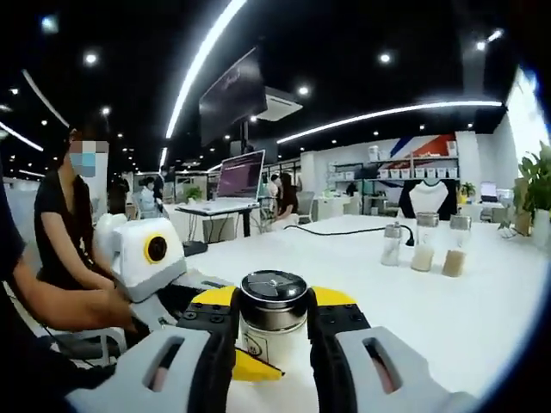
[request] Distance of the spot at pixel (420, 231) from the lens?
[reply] 0.28 m.
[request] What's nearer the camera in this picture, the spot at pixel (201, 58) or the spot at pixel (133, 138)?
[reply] The spot at pixel (201, 58).
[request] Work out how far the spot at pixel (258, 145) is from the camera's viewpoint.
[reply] 2.10 m.
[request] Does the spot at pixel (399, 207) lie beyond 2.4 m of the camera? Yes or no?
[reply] No.
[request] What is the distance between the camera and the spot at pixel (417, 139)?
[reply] 3.71 m.
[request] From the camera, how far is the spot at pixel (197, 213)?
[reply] 0.63 m.
